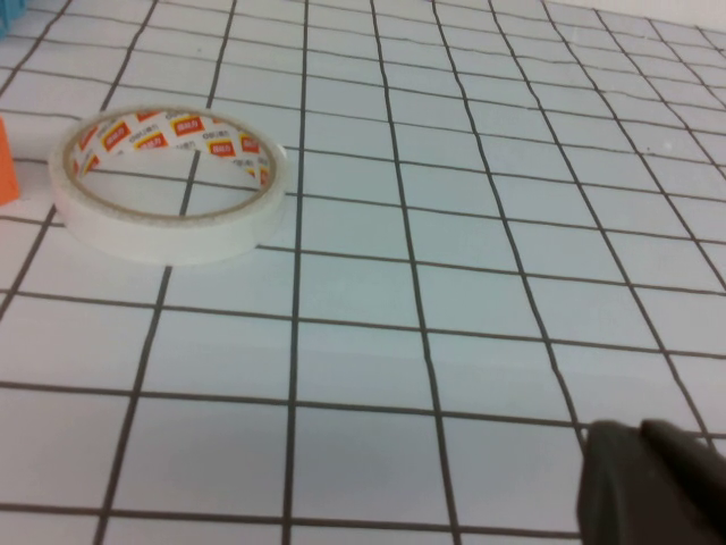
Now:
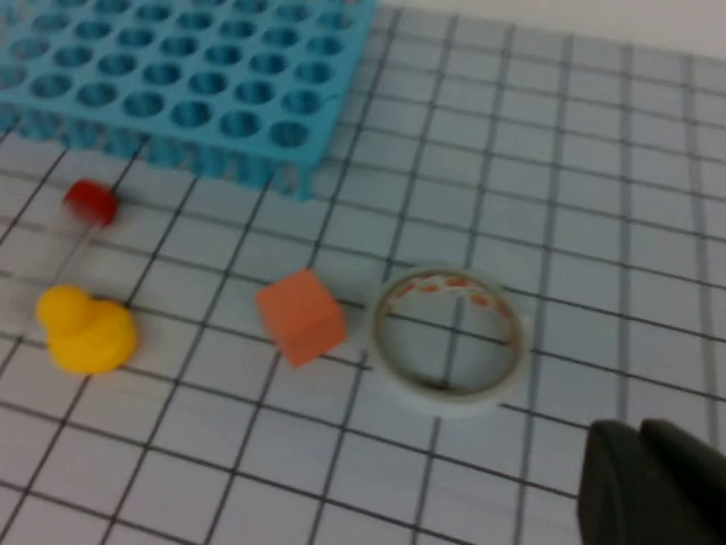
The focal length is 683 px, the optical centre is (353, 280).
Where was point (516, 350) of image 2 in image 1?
[271, 179]
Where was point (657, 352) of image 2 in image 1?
[442, 187]
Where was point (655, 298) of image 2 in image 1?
[431, 144]
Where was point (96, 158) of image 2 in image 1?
out of view
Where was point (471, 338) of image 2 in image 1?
[213, 187]
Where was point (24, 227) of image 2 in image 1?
out of view
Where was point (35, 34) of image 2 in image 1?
out of view
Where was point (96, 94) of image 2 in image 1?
out of view
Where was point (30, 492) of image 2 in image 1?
out of view
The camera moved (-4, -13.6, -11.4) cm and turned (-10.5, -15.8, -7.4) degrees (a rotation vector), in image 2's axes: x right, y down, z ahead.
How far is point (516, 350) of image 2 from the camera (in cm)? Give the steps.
Same point in image 1: (271, 179)
Lens distortion: small
With the camera's turn undone = (271, 179) rotated by (10.5, 15.8, 7.4) degrees = (484, 46)
Shift in y = 46 - 350 = -304 px
Pixels from centre = 46 - 280 = -234 px
Depth = (focal length · move down - pixels from centre · move ahead) / shift = (683 · (-13.6) - (-234) · (-11.4)) / (-304) = (-9288.8 - 2667.6) / (-304) = -11956.4 / (-304) = 39.3 cm
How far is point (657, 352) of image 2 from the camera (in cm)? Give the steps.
Same point in image 1: (442, 187)
Lens distortion: small
With the camera's turn undone = (442, 187) rotated by (10.5, 15.8, 7.4) degrees = (677, 68)
Shift in y = 68 - 352 = -284 px
Pixels from centre = 68 - 280 = -212 px
Depth = (focal length · move down - pixels from centre · move ahead) / shift = (683 · (-13.6) - (-212) · (-11.4)) / (-284) = (-9288.8 - 2416.8) / (-284) = -11705.6 / (-284) = 41.2 cm
